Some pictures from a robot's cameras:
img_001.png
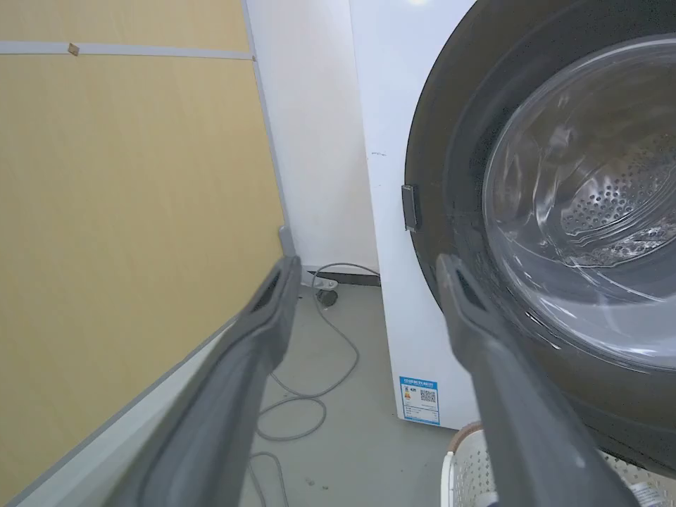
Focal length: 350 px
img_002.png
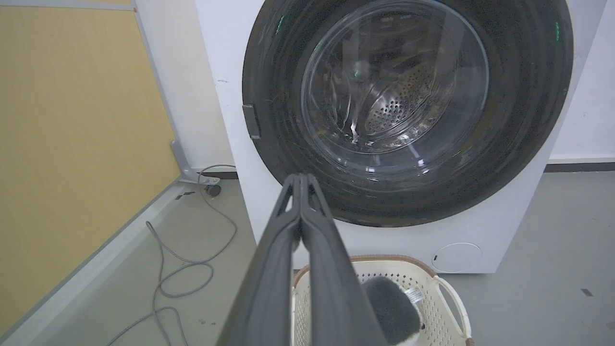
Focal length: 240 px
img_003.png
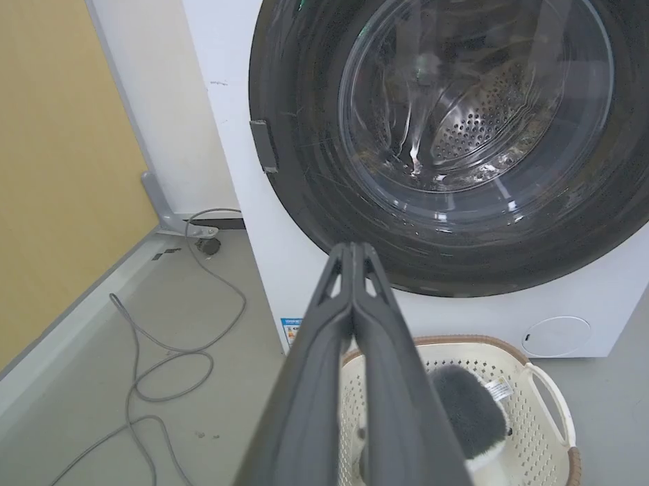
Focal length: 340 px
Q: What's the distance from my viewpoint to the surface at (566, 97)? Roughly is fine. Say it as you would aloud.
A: Three hundred seventy-one millimetres.
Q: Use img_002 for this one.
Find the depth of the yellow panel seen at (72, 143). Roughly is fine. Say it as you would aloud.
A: Six hundred eighty-seven millimetres.
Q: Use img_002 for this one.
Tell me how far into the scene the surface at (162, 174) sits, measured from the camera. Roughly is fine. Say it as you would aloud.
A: One thousand thirty-two millimetres.
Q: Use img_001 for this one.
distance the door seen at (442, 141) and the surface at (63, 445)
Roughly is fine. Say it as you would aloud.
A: Nine hundred eleven millimetres.
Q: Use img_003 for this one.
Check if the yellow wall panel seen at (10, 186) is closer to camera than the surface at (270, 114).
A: No.
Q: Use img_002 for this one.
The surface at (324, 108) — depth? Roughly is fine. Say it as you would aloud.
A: Four hundred sixty-six millimetres.
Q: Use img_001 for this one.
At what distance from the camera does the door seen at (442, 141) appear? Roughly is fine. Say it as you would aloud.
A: Three hundred ninety-seven millimetres.
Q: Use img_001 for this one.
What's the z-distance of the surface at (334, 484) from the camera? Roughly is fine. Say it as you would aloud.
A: Six hundred thirty-eight millimetres.
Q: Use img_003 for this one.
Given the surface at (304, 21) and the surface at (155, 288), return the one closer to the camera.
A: The surface at (304, 21).
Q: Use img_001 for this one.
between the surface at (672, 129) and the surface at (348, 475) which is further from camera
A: The surface at (348, 475).
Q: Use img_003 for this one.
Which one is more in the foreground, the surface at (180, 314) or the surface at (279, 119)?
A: The surface at (279, 119).
